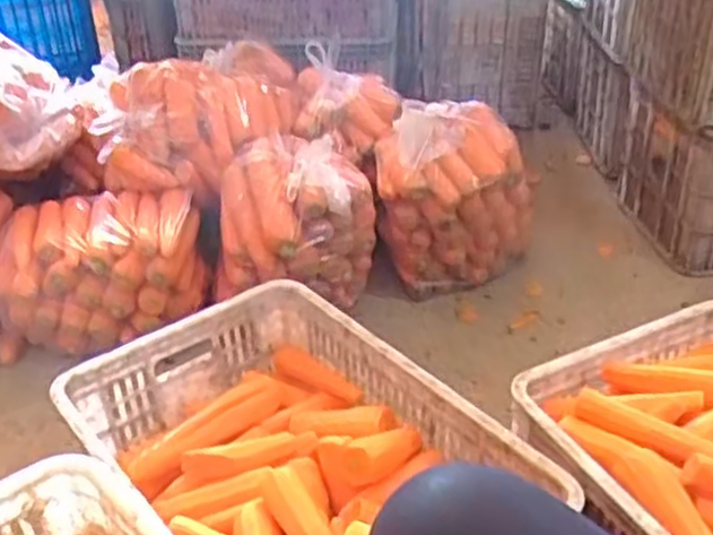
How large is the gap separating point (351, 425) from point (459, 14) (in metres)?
1.65

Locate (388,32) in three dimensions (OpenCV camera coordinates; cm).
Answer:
(8.1, -61.2, 224.2)

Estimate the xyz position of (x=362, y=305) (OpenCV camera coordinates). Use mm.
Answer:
(10, 70, 1519)

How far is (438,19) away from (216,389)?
1594 millimetres

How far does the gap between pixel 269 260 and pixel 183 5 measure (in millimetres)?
1086

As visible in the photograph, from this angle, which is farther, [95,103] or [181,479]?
[95,103]

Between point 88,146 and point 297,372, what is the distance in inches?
28.07

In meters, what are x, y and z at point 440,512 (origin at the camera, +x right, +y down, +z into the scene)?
(0.049, 0.143, 0.489)

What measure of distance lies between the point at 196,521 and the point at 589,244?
42.02 inches

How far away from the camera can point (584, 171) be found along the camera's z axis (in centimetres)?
203.4

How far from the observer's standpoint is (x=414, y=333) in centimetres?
146.5

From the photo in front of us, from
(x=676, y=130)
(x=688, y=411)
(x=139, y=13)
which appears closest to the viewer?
(x=688, y=411)

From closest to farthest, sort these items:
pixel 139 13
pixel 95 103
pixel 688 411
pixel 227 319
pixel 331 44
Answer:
pixel 688 411 < pixel 227 319 < pixel 95 103 < pixel 331 44 < pixel 139 13

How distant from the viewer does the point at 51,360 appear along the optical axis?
4.861 ft

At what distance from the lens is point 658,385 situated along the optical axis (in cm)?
93.5

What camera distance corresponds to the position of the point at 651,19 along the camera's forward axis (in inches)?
63.42

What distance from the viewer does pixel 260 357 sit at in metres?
1.16

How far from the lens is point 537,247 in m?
1.63

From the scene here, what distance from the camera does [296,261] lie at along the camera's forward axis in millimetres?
1367

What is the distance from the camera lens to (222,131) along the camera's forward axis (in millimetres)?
1572

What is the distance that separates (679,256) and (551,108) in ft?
2.62

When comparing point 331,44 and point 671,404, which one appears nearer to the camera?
point 671,404
